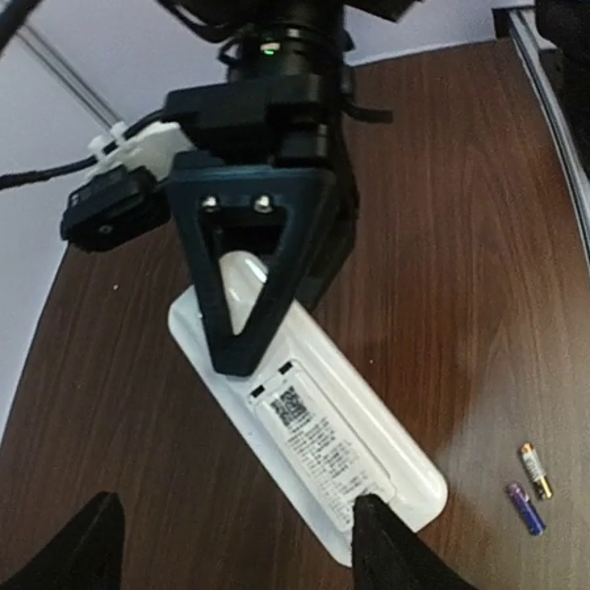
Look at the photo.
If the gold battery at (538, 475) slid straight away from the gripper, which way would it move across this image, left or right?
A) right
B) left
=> A
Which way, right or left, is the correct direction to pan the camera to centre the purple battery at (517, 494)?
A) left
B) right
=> B
